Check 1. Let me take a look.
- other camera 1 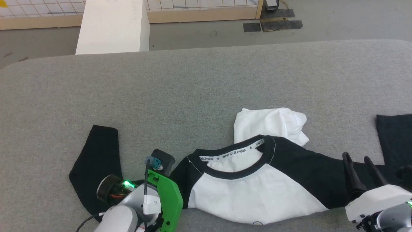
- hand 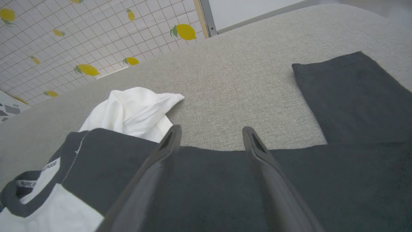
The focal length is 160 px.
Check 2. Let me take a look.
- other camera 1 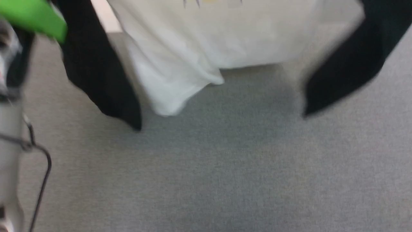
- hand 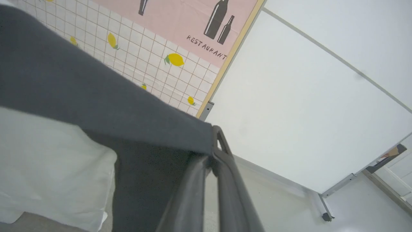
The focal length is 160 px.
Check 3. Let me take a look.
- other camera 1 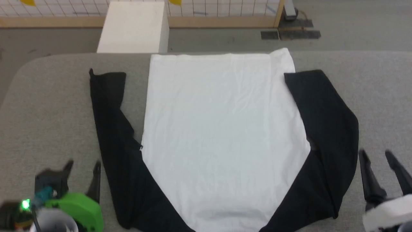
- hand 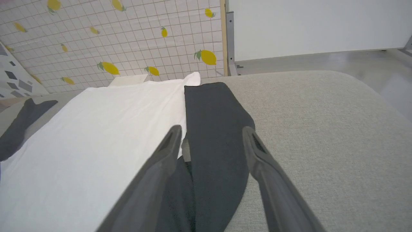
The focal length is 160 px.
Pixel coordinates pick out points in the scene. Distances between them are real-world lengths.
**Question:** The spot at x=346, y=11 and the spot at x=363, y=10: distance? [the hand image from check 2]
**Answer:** 71 mm.

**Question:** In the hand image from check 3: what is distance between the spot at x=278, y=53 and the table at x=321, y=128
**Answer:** 924 mm.

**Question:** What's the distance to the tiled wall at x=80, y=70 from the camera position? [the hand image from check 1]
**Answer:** 870 mm.

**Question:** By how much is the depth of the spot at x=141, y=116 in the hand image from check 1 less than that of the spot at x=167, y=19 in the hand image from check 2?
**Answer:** 417 mm.

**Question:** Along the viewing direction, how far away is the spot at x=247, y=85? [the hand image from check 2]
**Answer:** 859 mm.

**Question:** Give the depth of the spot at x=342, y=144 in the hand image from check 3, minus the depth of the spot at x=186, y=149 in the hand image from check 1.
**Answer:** 64 mm.

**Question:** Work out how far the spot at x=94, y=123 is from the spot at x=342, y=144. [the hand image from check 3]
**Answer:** 460 mm.

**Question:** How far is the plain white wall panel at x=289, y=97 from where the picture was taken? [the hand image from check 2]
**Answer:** 856 mm.

